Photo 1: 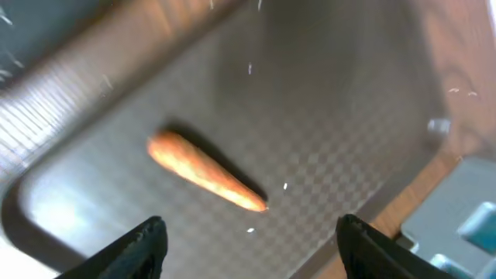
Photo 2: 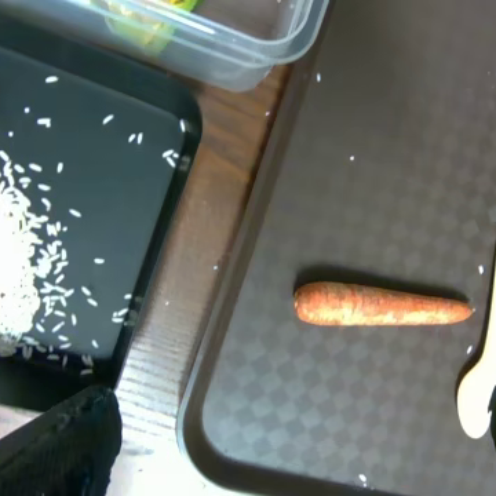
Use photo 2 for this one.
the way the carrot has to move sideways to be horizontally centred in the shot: left.
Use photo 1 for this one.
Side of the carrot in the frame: left.
